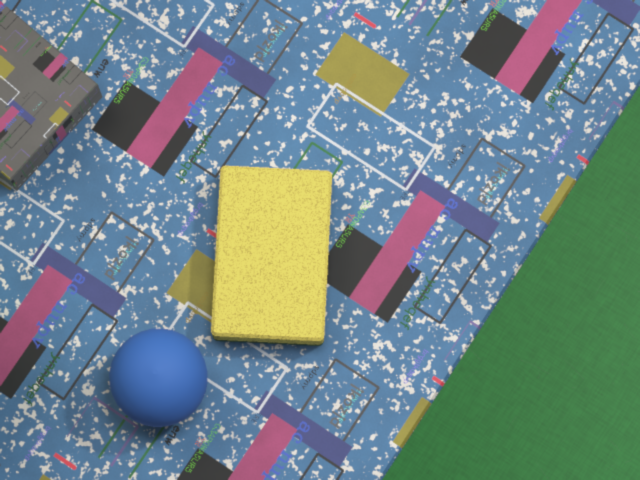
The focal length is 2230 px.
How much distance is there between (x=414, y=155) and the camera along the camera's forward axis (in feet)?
4.894

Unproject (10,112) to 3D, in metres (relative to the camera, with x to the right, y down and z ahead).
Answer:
(-0.202, -0.083, 1.459)

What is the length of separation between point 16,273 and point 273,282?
0.567 feet

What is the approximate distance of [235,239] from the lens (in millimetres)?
1453

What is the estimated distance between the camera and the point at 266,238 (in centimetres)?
145.3

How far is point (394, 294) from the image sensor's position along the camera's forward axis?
1.475 meters

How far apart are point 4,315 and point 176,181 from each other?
144 mm

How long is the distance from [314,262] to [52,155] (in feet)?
0.634

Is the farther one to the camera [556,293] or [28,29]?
[556,293]

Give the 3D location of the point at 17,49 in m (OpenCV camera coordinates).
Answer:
(-0.199, -0.125, 1.466)

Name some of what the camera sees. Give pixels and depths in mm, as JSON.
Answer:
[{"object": "ball", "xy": [158, 377], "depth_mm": 1401}]

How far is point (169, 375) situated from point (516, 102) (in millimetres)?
303

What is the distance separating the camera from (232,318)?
1.444 meters

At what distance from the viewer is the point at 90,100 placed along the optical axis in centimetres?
147.7

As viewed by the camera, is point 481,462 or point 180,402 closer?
point 180,402

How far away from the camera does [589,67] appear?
4.932ft

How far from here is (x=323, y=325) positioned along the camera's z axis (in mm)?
1444
